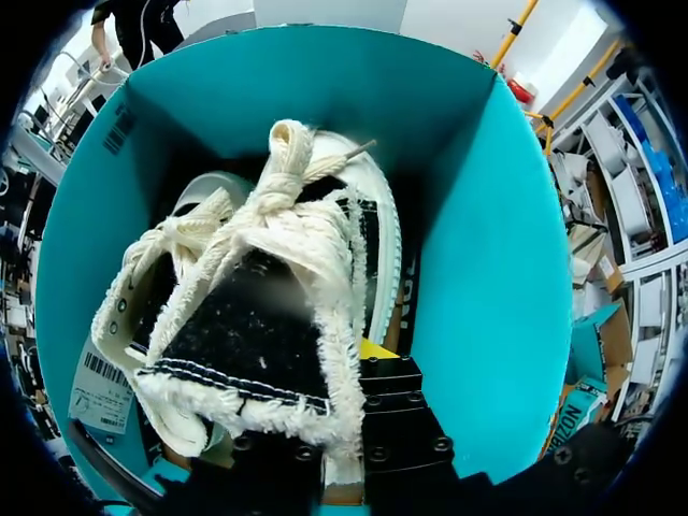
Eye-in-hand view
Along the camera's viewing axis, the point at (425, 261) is 180 mm out.
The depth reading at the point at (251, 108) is 145 mm.
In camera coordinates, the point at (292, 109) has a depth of 150 mm.
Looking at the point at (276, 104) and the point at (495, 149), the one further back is the point at (276, 104).
